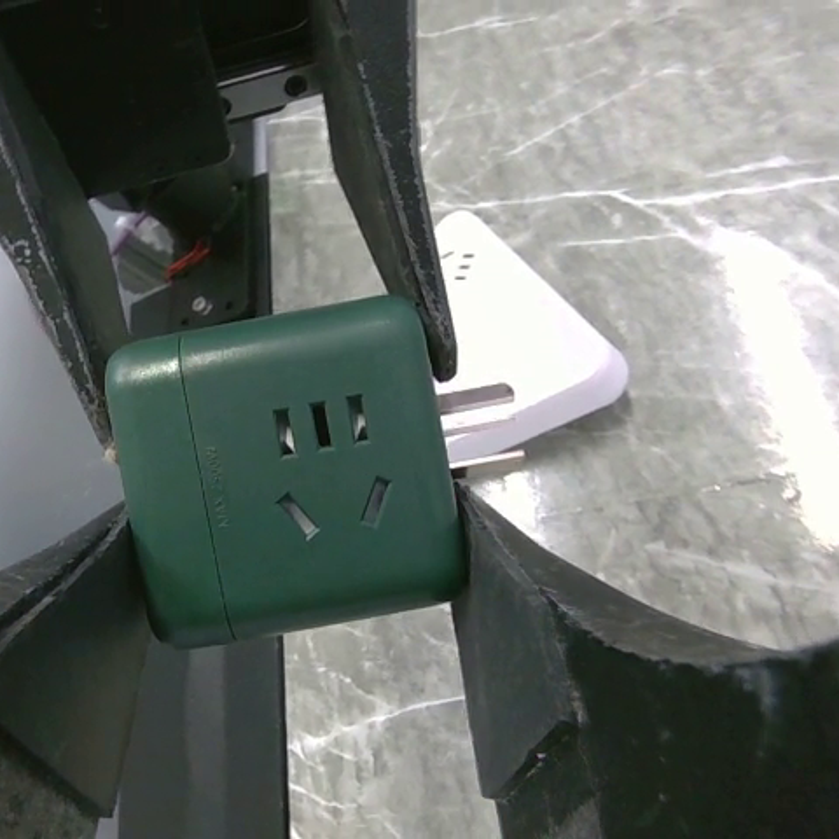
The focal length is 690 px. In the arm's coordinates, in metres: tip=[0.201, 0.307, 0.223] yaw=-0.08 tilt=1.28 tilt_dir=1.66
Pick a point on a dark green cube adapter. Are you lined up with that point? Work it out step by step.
Dark green cube adapter: at (289, 493)
Going straight down, the gripper lands at: (303, 500)
Gap right in the image ≈ 0.016 m, after correcting for the viewing angle (in raw pixels, the point is left of the landing spot)
Gap up in the image ≈ -0.007 m
Image right, in the arm's axes = (cos(yaw), sin(yaw)) = (cos(-0.08), sin(-0.08)) = (0.997, -0.080)
Image up, in the arm's axes = (-sin(yaw), cos(yaw)) = (0.080, 0.997)
Move = gap right × image right + gap up × image up = 0.016 × (0.997, -0.080) + (-0.007) × (0.080, 0.997) = (0.015, -0.008) m
Target = tip + move = (0.201, 0.307) + (0.015, -0.008) = (0.216, 0.299) m
Distance to move = √(0.015² + (-0.008)²) = 0.017 m
Lined up (within 0.02 m)? 0.017 < 0.02, so yes
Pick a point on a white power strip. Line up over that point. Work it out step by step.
White power strip: at (537, 367)
Going straight down, the gripper lands at: (303, 500)
Gap right in the image ≈ 0.017 m
Gap up in the image ≈ 0.094 m
Image right, in the arm's axes = (cos(yaw), sin(yaw)) = (cos(-0.08), sin(-0.08)) = (0.997, -0.080)
Image up, in the arm's axes = (-sin(yaw), cos(yaw)) = (0.080, 0.997)
Move = gap right × image right + gap up × image up = 0.017 × (0.997, -0.080) + 0.094 × (0.080, 0.997) = (0.024, 0.092) m
Target = tip + move = (0.201, 0.307) + (0.024, 0.092) = (0.225, 0.399) m
Distance to move = √(0.024² + 0.092²) = 0.095 m
Already lined up (within 0.02 m)? 0.095 ≥ 0.02, so no
